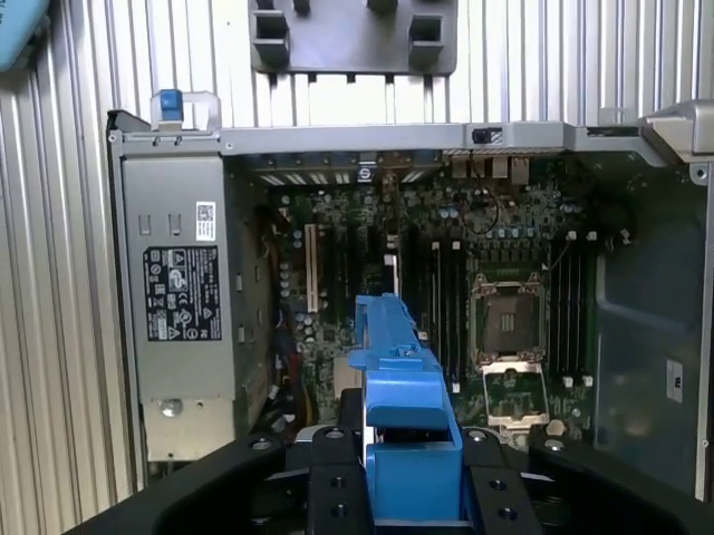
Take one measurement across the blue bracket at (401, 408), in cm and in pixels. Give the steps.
True span ≈ 2.2 cm
Edges: (366, 414), (449, 402)
Apparent span = √((449 − 366)² + (414 − 402)²) = 84 px
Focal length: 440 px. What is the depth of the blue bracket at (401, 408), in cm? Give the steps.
Depth = focal length × true span / apparent span = 440 × 2.2 / 84 = 11.5 cm
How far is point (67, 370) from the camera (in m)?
0.477
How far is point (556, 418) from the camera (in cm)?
45.7
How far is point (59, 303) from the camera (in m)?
0.478
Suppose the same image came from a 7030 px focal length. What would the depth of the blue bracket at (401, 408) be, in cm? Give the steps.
Depth = focal length × true span / apparent span = 7030 × 2.2 / 84 = 184.1 cm
